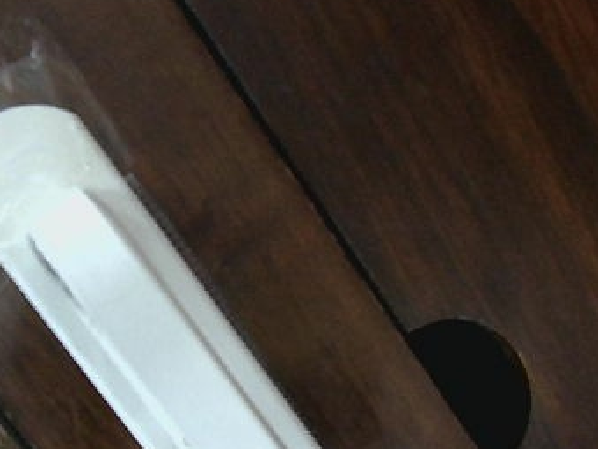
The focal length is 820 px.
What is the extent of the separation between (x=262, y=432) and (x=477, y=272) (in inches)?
2.76

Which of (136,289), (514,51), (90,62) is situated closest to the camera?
(136,289)

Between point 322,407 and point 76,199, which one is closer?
point 76,199

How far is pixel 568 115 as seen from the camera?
0.19 m

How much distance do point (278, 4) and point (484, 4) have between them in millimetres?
47

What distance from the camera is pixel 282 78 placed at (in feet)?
0.59

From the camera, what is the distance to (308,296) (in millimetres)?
181

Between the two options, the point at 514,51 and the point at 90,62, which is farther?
the point at 514,51

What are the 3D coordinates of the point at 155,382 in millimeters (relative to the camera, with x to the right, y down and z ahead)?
(-25, 27, 141)

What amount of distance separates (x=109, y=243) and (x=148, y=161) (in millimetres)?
39

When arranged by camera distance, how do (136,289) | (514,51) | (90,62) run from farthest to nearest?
1. (514,51)
2. (90,62)
3. (136,289)

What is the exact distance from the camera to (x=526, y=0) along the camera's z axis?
0.19 m

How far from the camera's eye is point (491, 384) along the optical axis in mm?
190

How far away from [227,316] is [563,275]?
0.08 metres

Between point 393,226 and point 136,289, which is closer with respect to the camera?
point 136,289

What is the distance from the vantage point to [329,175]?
182 millimetres

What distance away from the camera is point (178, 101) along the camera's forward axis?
17.6 centimetres

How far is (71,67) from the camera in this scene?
0.17m

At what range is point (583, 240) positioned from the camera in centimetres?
19.5

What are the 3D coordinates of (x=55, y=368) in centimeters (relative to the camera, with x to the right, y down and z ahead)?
(-5.1, 3.0, 16.9)

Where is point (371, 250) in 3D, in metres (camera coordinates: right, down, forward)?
(0.016, 0.006, 0.184)

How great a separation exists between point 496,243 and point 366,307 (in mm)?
34

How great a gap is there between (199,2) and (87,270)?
68mm
